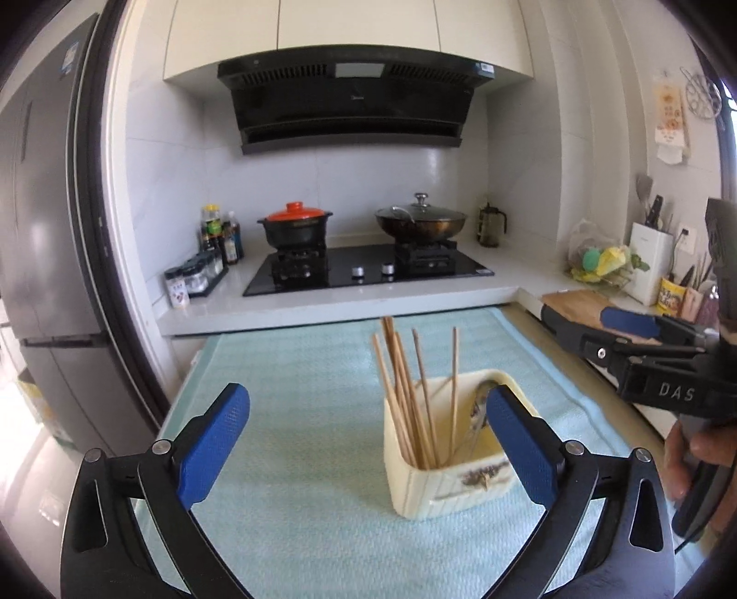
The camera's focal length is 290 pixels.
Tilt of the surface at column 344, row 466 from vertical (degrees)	90
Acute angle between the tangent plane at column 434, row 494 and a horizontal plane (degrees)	90
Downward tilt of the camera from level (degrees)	25
